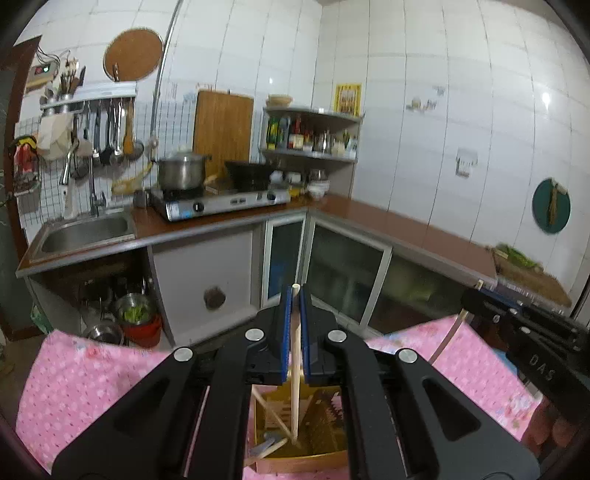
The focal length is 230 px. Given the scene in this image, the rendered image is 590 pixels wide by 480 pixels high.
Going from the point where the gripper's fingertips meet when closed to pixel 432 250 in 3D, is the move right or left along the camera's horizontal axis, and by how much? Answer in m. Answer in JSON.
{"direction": "right", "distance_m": 0.650}

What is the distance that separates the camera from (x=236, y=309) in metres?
1.30

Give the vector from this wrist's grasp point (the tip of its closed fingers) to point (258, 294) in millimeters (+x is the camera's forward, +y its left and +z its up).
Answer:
(1197, 217, -320)

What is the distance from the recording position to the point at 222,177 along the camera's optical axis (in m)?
1.45

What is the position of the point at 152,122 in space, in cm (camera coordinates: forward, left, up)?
(99.3, 80.6, 64.3)

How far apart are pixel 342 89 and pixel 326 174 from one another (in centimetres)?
75.4

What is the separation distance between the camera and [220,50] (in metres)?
1.08

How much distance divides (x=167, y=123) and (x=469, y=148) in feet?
6.13

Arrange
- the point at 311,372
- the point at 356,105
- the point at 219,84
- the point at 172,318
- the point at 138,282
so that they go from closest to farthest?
1. the point at 311,372
2. the point at 172,318
3. the point at 138,282
4. the point at 219,84
5. the point at 356,105

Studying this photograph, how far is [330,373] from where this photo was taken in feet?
0.22

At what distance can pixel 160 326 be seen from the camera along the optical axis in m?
0.93

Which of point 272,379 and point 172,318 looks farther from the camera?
point 172,318

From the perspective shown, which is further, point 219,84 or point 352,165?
point 352,165

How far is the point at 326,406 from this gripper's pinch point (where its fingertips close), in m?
0.17

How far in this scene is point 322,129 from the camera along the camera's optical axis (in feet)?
5.37

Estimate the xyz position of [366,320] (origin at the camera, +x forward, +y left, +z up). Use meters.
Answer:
(1.212, -0.414, -0.490)

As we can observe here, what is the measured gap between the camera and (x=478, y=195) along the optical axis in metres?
1.09

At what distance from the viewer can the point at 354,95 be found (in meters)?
1.52

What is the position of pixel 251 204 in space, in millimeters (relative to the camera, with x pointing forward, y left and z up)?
(1121, 216, 156)

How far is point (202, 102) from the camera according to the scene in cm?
115.9

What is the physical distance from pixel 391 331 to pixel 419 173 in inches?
40.84

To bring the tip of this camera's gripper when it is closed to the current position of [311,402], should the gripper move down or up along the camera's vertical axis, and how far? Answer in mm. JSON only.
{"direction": "down", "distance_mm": 151}

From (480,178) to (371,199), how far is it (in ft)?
2.79

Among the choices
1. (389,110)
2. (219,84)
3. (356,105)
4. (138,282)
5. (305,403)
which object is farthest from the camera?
(356,105)

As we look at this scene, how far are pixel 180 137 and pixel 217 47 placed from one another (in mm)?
682

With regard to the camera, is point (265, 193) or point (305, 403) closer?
point (305, 403)

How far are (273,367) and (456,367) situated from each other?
514mm
